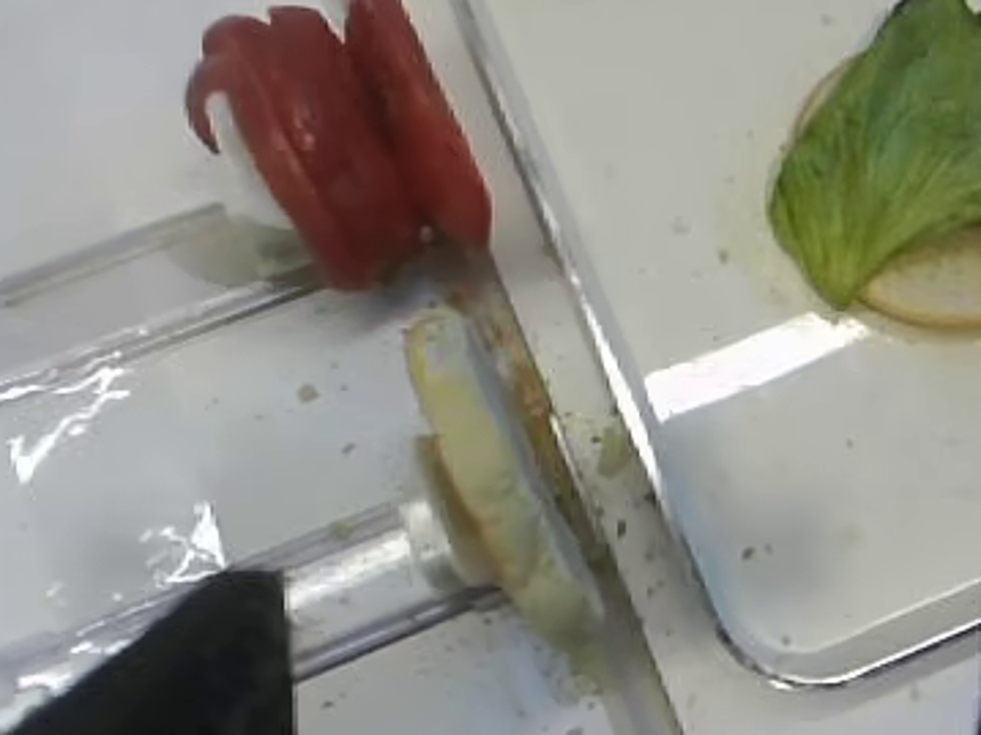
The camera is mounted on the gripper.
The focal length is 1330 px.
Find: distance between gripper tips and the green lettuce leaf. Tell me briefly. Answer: Approximately 0.282 m.
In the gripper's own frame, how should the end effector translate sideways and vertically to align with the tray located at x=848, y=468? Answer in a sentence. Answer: Move 0.064 m right and 0.100 m down.
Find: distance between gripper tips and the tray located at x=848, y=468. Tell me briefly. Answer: Approximately 0.265 m.
